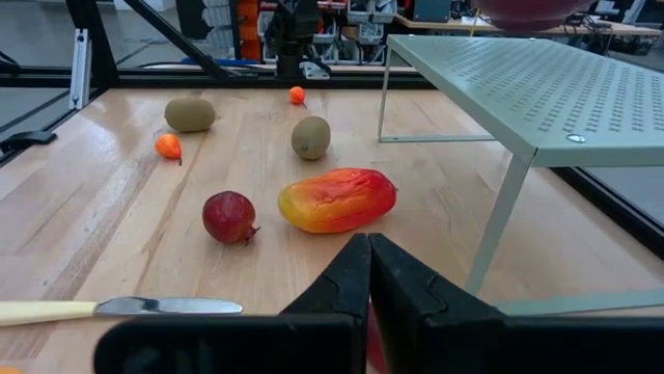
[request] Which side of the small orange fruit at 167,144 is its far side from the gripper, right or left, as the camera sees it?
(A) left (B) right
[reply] A
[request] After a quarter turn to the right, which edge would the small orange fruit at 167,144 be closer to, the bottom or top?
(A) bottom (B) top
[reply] B
